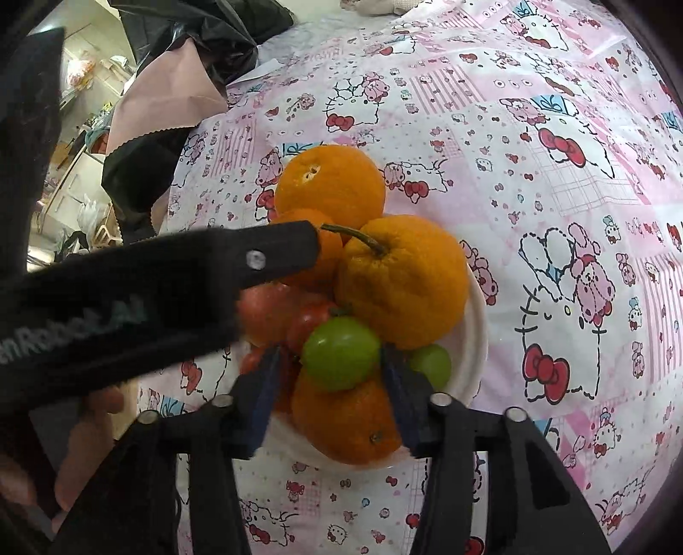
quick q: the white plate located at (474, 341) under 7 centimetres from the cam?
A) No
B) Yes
A) No
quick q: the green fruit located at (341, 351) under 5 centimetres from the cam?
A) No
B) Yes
A) No
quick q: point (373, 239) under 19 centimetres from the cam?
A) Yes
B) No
A) Yes
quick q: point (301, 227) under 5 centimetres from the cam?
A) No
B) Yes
A) No
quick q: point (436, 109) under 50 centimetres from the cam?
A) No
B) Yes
B) Yes
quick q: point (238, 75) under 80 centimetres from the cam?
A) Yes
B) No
A) Yes
